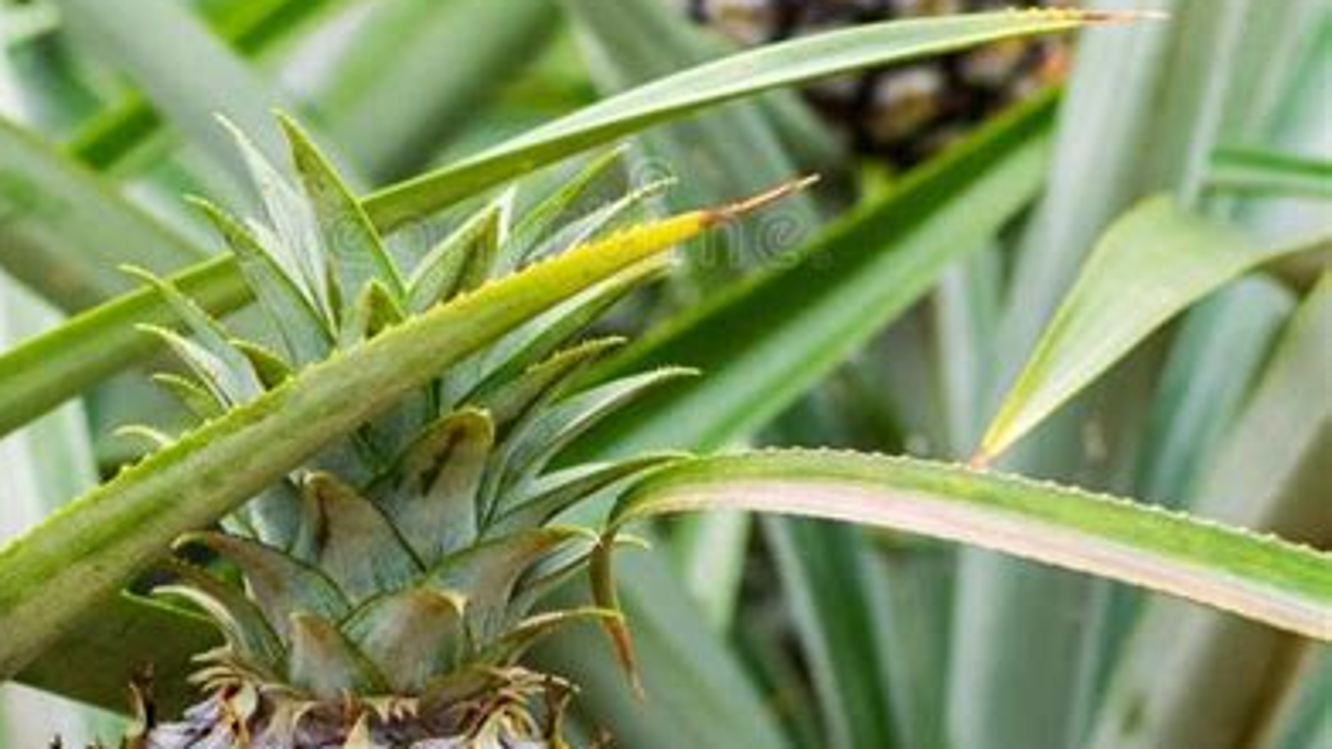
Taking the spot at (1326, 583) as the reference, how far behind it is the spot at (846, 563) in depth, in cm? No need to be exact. ~35 centimeters
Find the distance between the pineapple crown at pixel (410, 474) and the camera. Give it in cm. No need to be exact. ~76 centimeters
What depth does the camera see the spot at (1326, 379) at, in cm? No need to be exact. ~89 centimeters
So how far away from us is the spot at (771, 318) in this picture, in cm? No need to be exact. ~93 centimeters
